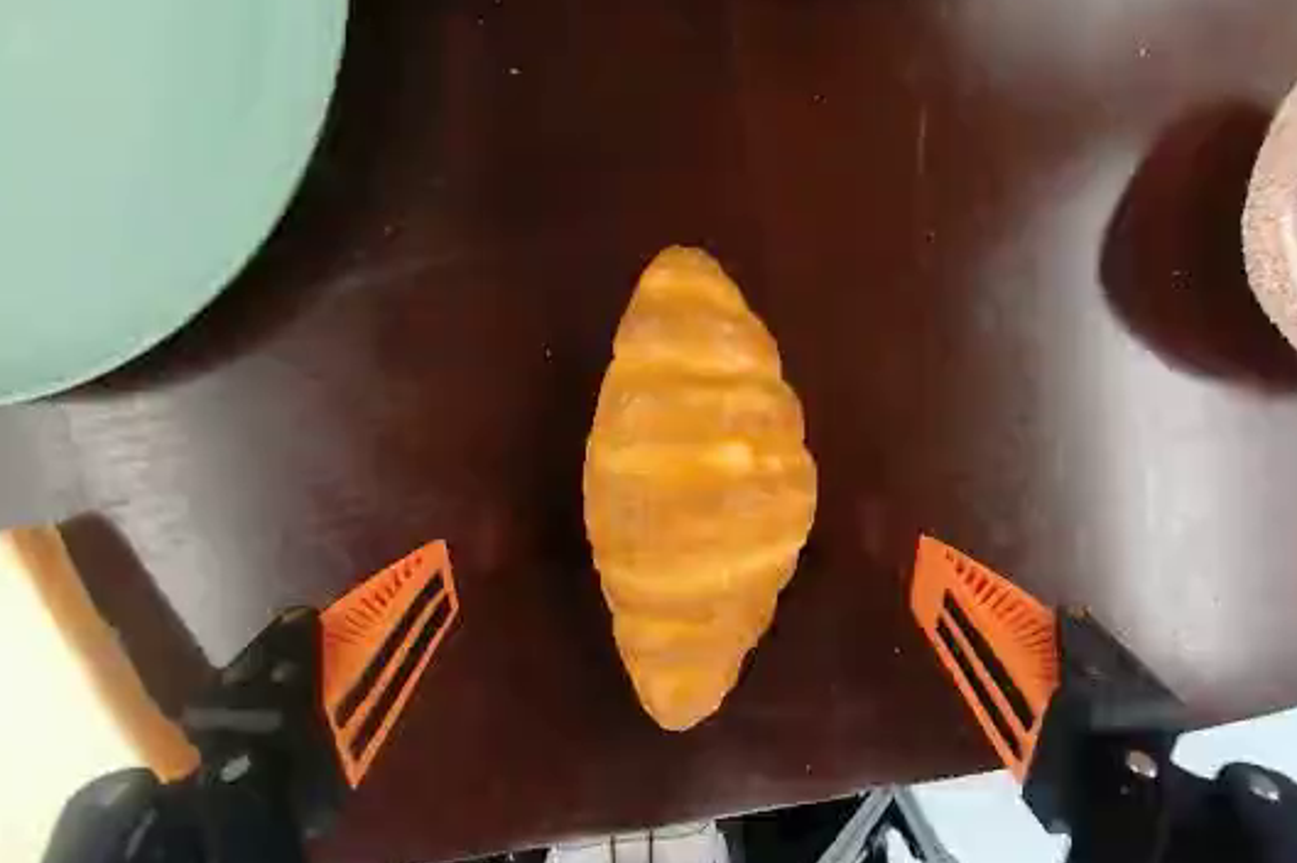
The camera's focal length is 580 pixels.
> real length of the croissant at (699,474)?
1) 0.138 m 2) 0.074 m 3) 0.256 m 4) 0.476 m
1
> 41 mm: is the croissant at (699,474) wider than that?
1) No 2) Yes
2
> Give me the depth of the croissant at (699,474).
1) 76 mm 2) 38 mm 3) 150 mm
3
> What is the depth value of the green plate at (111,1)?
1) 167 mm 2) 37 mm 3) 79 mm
1
